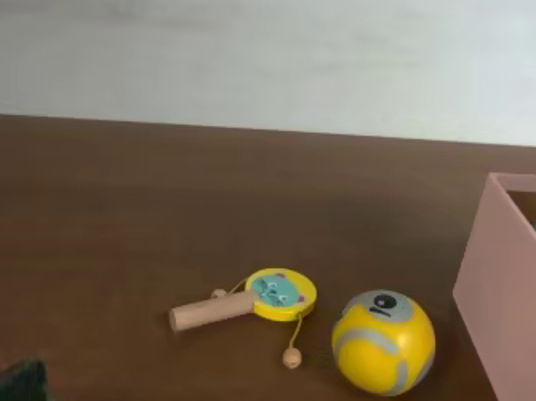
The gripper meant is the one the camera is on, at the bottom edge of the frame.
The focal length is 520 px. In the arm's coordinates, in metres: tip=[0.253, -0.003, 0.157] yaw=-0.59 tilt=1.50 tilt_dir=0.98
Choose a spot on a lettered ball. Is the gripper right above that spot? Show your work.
Lettered ball: at (384, 336)
Spot straight below the gripper: below the picture
Error right in the picture ≈ 0.053 m
Error up in the picture ≈ 0.135 m
Picture right, in the arm's axes = (cos(yaw), sin(yaw)) = (cos(-0.59), sin(-0.59)) = (0.831, -0.556)
Picture up, in the arm's axes = (-sin(yaw), cos(yaw)) = (0.556, 0.831)
Move = error right × picture right + error up × picture up = 0.053 × (0.831, -0.556) + 0.135 × (0.556, 0.831) = (0.119, 0.083) m
Target = tip + move = (0.253, -0.003) + (0.119, 0.083) = (0.372, 0.080) m
Length of the move = √(0.119² + 0.083²) = 0.145 m
Lined up (within 0.02 m)? 0.145 ≥ 0.02, so no
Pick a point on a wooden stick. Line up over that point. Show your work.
Wooden stick: at (196, 313)
Spot straight below the gripper: below the picture
Error right in the picture ≈ -0.054 m
Error up in the picture ≈ 0.180 m
Picture right, in the arm's axes = (cos(yaw), sin(yaw)) = (cos(-0.59), sin(-0.59)) = (0.831, -0.556)
Picture up, in the arm's axes = (-sin(yaw), cos(yaw)) = (0.556, 0.831)
Move = error right × picture right + error up × picture up = -0.054 × (0.831, -0.556) + 0.180 × (0.556, 0.831) = (0.055, 0.180) m
Target = tip + move = (0.253, -0.003) + (0.055, 0.180) = (0.308, 0.177) m
Length of the move = √(0.055² + 0.180²) = 0.188 m
Lined up before moving (within 0.02 m)? 0.188 ≥ 0.02, so no
